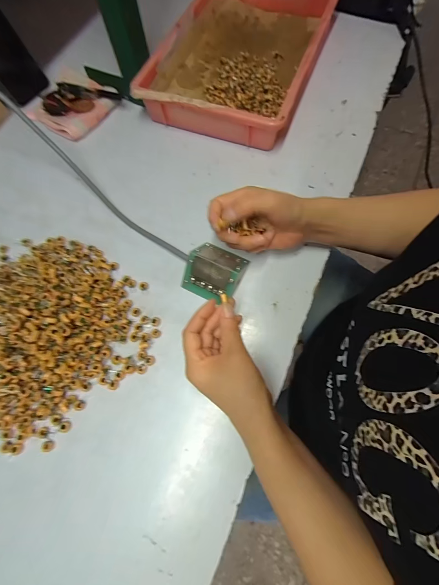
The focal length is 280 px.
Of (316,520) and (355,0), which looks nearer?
(316,520)

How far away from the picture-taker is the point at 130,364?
13.39 inches

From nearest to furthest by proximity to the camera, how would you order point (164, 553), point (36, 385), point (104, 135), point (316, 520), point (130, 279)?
point (316, 520) → point (164, 553) → point (36, 385) → point (130, 279) → point (104, 135)

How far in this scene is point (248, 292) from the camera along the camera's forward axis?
36.2 centimetres

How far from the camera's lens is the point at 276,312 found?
14.01 inches

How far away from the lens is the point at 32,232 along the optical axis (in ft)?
1.358

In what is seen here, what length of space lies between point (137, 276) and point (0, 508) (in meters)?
0.289

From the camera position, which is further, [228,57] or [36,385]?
[228,57]

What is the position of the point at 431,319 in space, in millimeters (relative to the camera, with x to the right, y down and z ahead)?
(140, 17, 181)

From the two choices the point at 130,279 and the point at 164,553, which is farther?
the point at 130,279

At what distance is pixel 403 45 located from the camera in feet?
1.649

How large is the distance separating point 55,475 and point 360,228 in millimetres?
451

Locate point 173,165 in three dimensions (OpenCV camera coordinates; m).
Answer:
(-0.074, -0.207, 0.445)

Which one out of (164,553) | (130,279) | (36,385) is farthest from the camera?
(130,279)

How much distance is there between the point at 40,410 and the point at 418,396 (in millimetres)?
369

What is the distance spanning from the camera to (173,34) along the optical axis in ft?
1.490

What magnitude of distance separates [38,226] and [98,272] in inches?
5.28

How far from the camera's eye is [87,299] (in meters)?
0.347

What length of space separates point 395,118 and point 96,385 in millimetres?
1746

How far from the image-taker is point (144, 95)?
1.376 ft

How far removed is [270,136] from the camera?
40.4 cm

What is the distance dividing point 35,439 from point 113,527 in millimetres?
128

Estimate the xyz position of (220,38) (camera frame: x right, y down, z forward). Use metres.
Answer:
(0.003, -0.486, 0.513)
